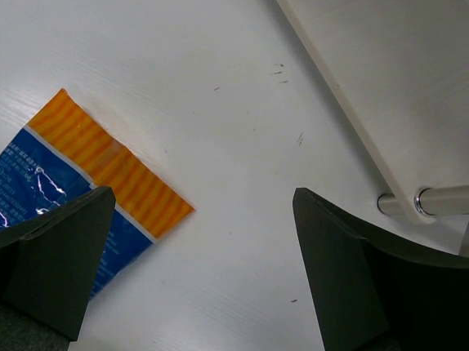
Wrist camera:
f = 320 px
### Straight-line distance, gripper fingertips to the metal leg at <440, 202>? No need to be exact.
25 cm.

